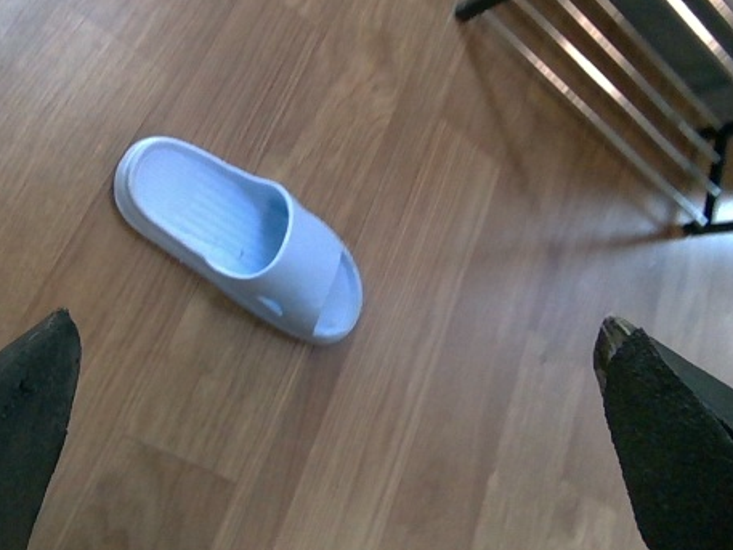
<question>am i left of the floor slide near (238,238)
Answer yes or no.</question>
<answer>No.</answer>
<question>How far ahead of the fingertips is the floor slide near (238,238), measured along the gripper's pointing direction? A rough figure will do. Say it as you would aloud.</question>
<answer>Three hundred seventy millimetres.</answer>
